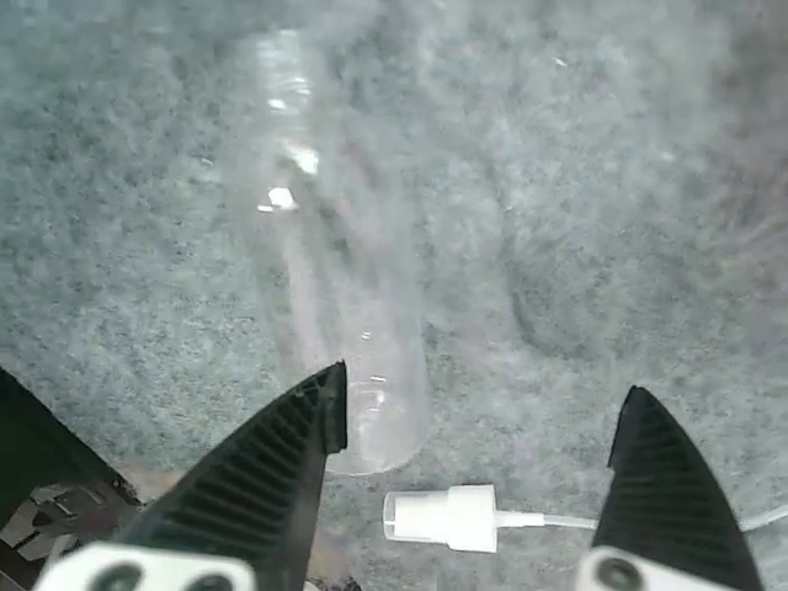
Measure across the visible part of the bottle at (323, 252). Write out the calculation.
Actual size ≈ 4.8 cm
Endpoints: (259, 271), (409, 228)
Apparent size = √((409 − 259)² + (271 − 228)²) = 156 px
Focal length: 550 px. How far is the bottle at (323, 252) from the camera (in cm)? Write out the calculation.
Distance from the camera = focal length × actual size / apparent size = 550 × 4.8 / 156 = 16.9 cm
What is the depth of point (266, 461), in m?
0.102
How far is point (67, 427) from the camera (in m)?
0.205
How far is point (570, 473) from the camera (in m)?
0.208
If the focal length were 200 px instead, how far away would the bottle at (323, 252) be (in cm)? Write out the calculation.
Distance from the camera = focal length × actual size / apparent size = 200 × 4.8 / 156 = 6.2 cm
